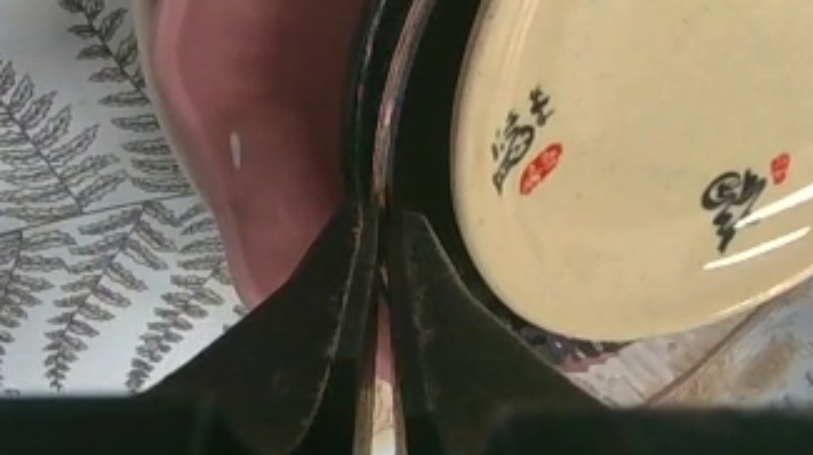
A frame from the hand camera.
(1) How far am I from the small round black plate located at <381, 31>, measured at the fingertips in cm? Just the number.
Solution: 3.1
